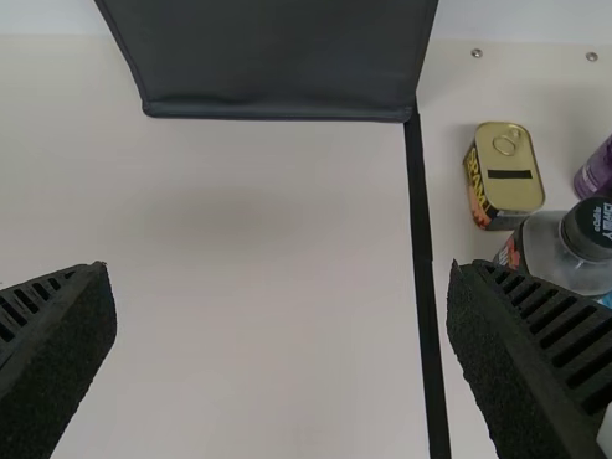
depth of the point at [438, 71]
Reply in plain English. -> Looking through the camera, the point at [438, 71] is about 592 millimeters away.
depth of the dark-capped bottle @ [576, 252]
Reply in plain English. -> Looking through the camera, the dark-capped bottle @ [576, 252] is about 308 millimeters away.
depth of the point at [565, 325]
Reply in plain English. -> Looking through the camera, the point at [565, 325] is about 83 millimeters away.
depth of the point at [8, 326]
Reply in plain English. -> Looking through the camera, the point at [8, 326] is about 85 millimeters away.
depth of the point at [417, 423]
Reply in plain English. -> Looking through the camera, the point at [417, 423] is about 407 millimeters away.
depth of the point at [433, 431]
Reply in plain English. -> Looking through the camera, the point at [433, 431] is about 405 millimeters away.
